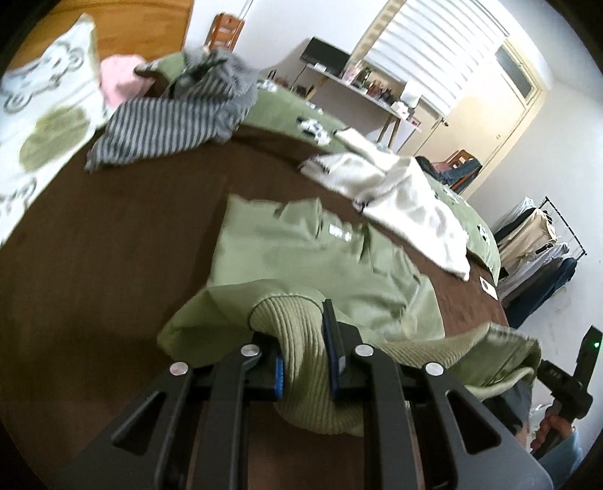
How far back from the lens is the point at column 400, row 169?
1) 87.6 cm
2) 30.1 cm
3) 43.0 cm
4) 61.4 cm
Answer: 4)
How long would a straight line from the point at column 265, row 205 to the point at column 400, row 169 be?
1) 22.9 cm
2) 42.0 cm
Answer: 2)
Does the gap between the lens and the point at column 265, row 205 exceed 30 cm?
1) No
2) Yes
Answer: 2)
Tell me if the point at column 216, row 158 is farther away than the point at column 490, row 171.
1) No
2) Yes
Answer: 1)
From where this photo was taken, how far away is the point at column 238, row 177?
1) 30.2 cm
2) 50.1 cm
Answer: 2)
What depth would a depth sensor at the camera report for the point at column 163, row 129?
1) 41.1 cm
2) 19.9 cm
Answer: 1)
From where this photo was taken, how far away is the point at column 349, row 191?
1) 66.3 cm
2) 98.0 cm
Answer: 1)
